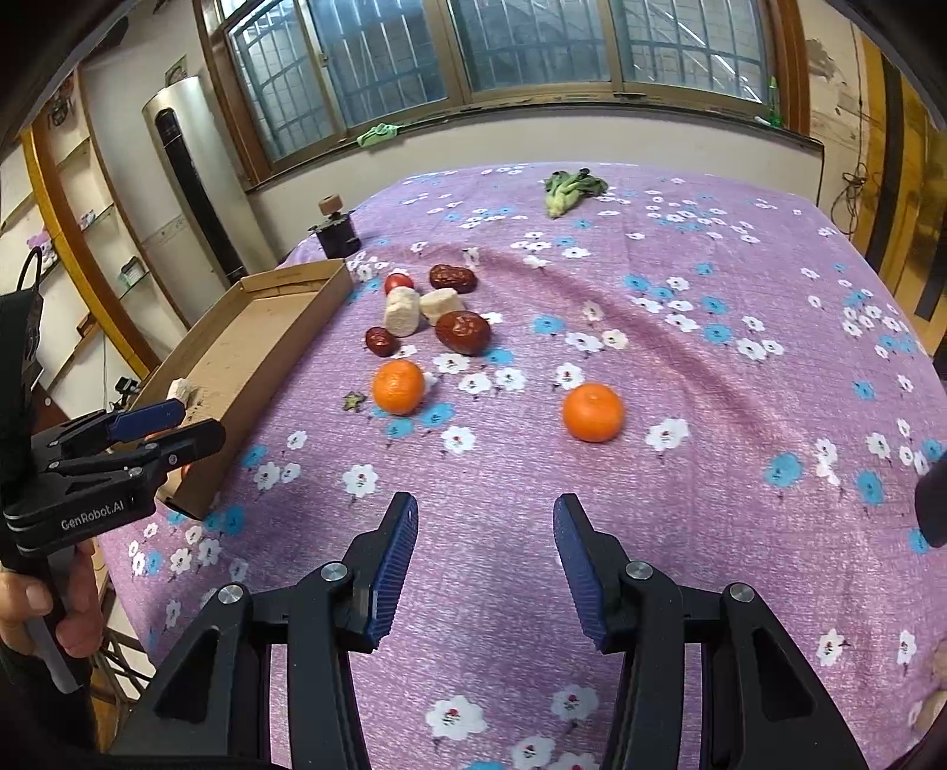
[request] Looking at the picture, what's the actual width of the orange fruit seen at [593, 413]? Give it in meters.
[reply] 0.034 m
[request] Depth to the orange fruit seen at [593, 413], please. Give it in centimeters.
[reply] 18.5 cm
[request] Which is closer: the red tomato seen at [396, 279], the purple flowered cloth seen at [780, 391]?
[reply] The purple flowered cloth
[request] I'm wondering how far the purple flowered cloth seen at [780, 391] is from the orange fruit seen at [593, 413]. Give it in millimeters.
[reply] 145 mm
